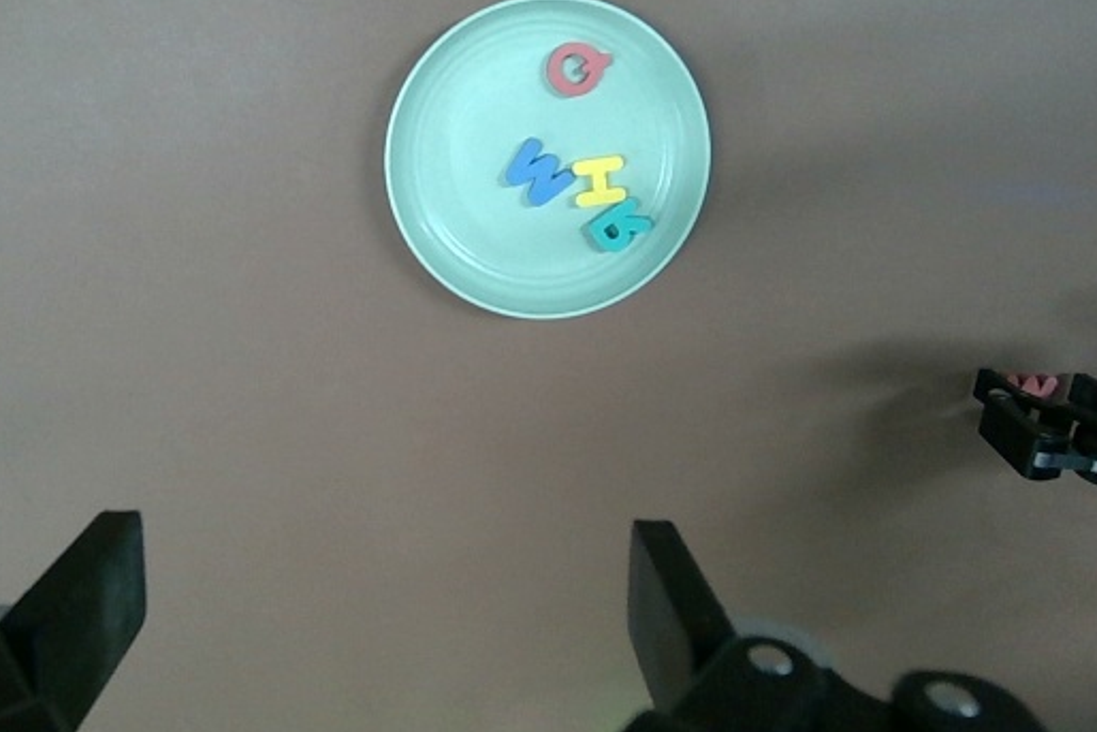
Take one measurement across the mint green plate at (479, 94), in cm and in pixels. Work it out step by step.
Real size ~ 19.7 cm
Opposite edges: (387, 155), (709, 155)
Apparent size = 709 - 387 = 322 px
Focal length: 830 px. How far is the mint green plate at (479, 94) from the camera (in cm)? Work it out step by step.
Depth = focal length * real size / apparent size = 830 * 19.7 / 322 = 50.8 cm
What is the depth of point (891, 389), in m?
0.572
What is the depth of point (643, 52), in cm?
50.1
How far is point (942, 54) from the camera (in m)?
0.519
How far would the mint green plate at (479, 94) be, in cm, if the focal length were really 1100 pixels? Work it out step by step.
Depth = focal length * real size / apparent size = 1100 * 19.7 / 322 = 67.3 cm
